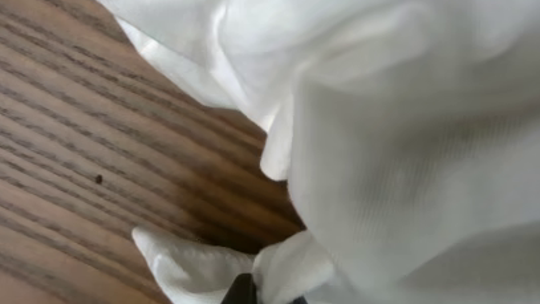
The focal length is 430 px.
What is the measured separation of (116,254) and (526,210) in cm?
13.7

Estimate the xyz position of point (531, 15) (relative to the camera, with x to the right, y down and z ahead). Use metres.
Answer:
(0.072, -0.038, 0.117)

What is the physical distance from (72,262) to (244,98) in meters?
0.10

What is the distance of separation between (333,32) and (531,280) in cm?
9.9

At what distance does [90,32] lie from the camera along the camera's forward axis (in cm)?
12.6

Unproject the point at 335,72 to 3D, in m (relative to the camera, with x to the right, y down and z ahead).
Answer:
(0.017, -0.021, 0.112)

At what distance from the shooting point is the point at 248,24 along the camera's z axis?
9.9 centimetres

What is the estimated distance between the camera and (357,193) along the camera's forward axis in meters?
0.11

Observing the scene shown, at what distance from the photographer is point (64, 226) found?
0.15 metres

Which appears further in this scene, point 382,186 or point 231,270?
point 231,270

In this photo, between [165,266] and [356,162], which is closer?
[356,162]

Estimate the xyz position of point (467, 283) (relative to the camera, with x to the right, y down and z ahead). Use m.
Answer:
(0.062, 0.041, 0.134)

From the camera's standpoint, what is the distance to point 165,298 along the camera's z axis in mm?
164

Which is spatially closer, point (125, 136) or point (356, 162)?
point (356, 162)

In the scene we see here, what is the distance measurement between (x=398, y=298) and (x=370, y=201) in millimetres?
39

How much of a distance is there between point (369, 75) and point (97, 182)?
0.314 ft

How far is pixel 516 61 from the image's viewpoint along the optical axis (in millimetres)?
120

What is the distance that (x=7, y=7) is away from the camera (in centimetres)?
12.4

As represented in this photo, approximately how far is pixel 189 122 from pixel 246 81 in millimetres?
34

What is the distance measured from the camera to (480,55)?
0.391 ft

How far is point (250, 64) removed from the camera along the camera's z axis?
0.347 feet
